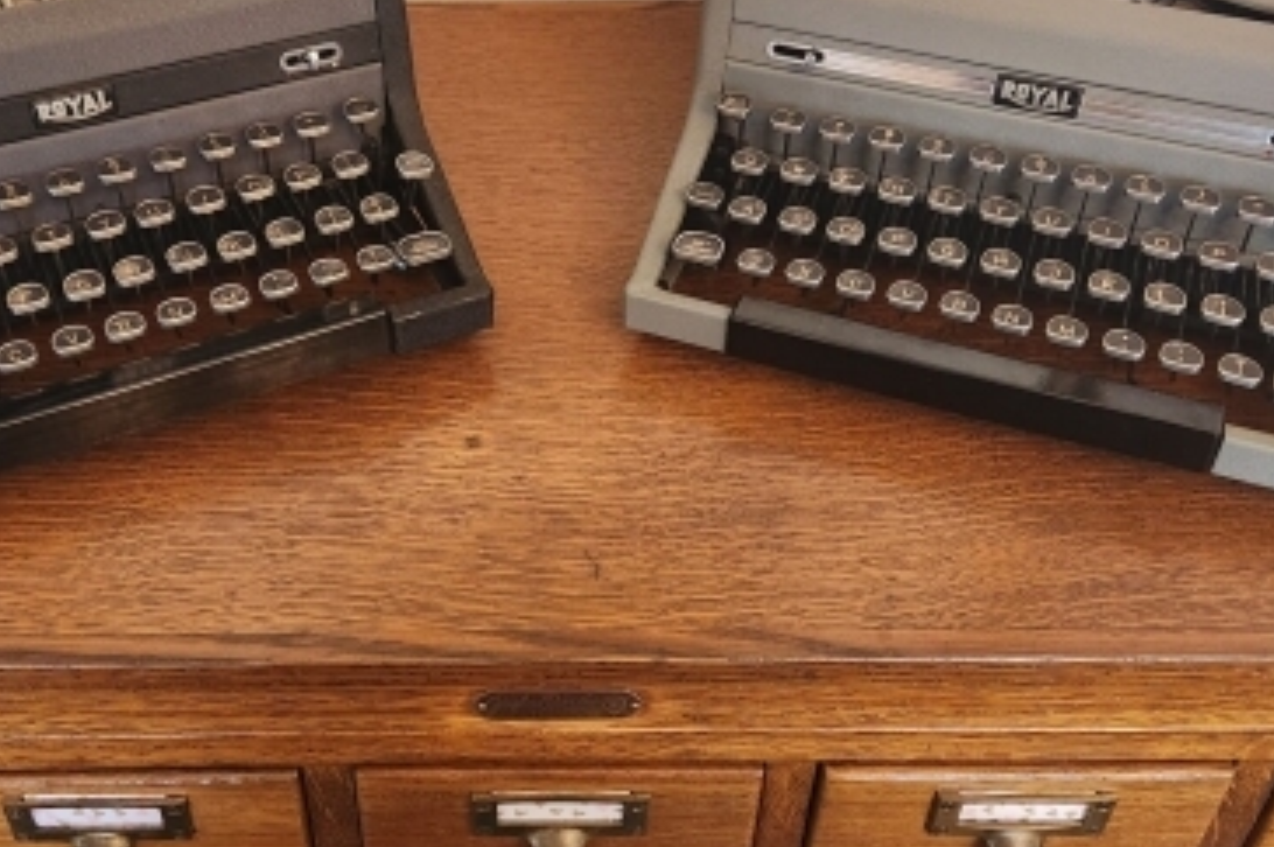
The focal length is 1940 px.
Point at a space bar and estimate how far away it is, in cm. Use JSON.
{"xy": [981, 383], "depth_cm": 69.2}
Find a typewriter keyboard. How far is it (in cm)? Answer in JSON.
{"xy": [92, 267], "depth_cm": 73.2}
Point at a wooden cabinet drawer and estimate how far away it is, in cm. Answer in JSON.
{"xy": [159, 820], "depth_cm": 68.8}
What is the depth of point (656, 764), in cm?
68.8
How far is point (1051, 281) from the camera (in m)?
0.713
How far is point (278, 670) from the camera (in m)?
0.637
